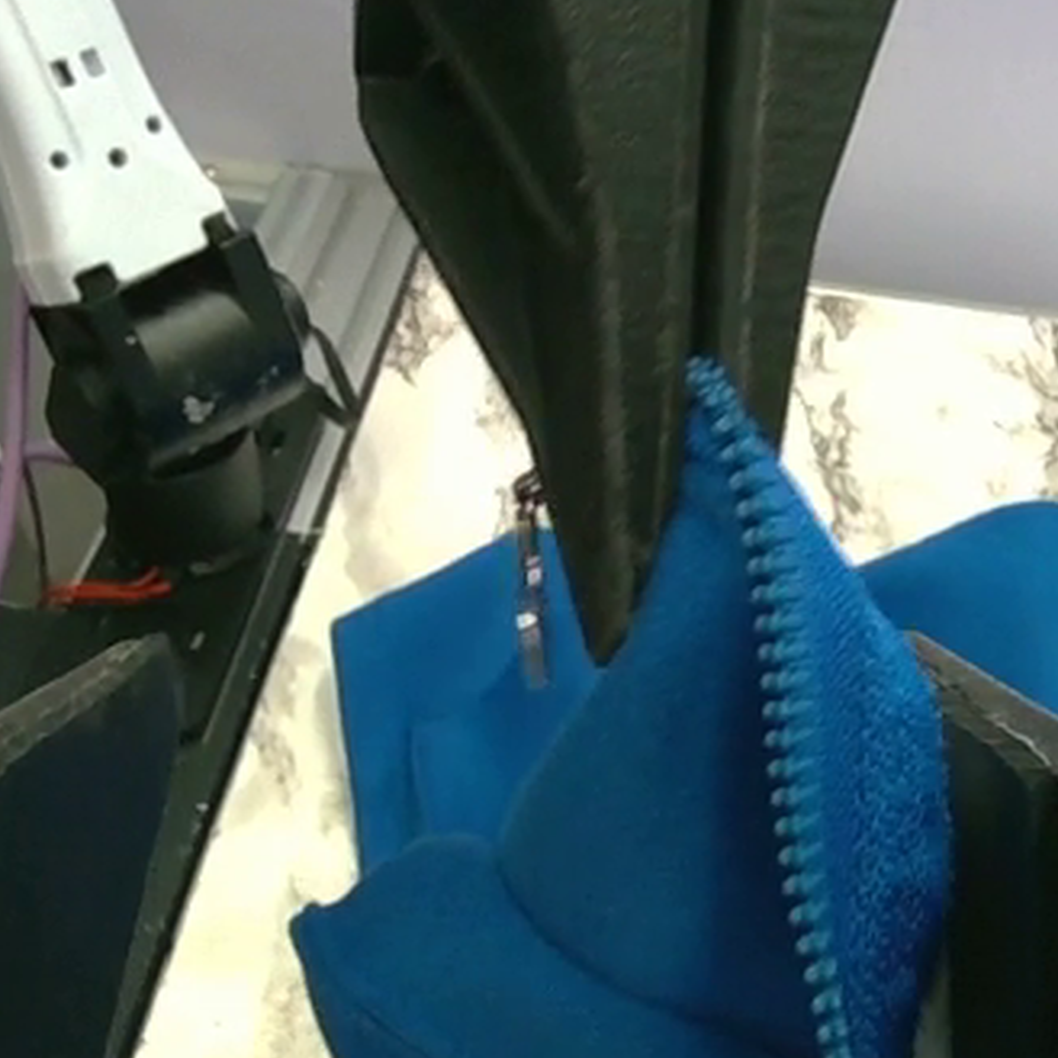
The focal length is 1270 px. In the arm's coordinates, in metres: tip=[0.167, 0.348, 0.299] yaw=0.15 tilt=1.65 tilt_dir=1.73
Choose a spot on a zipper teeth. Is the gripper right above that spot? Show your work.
Zipper teeth: at (789, 680)
Spot straight below the gripper: (517, 669)
Gap right in the picture ≈ 0.019 m
Gap up in the picture ≈ -0.032 m
Picture right, in the arm's axes = (cos(yaw), sin(yaw)) = (cos(0.15), sin(0.15)) = (0.989, 0.149)
Picture up, in the arm's axes = (-sin(yaw), cos(yaw)) = (-0.149, 0.989)
Move = gap right × picture right + gap up × picture up = 0.019 × (0.989, 0.149) + (-0.032) × (-0.149, 0.989) = (0.024, -0.029) m
Target = tip + move = (0.167, 0.348) + (0.024, -0.029) = (0.191, 0.319) m
Distance to move = √(0.024² + (-0.029)²) = 0.038 m
Lined up (within 0.02 m)? 0.038 ≥ 0.02, so no
